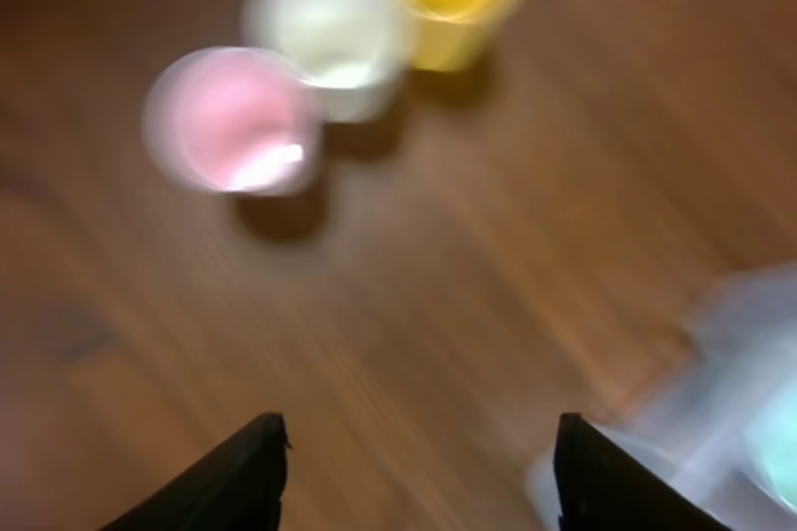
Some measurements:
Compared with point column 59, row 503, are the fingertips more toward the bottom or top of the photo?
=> Top.
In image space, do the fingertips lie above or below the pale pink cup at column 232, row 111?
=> Below.
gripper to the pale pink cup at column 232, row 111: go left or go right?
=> Left.
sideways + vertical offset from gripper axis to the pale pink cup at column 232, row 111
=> Left: 12.0 cm, up: 2.8 cm.
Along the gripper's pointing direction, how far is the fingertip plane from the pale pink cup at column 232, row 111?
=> Approximately 23.8 cm.
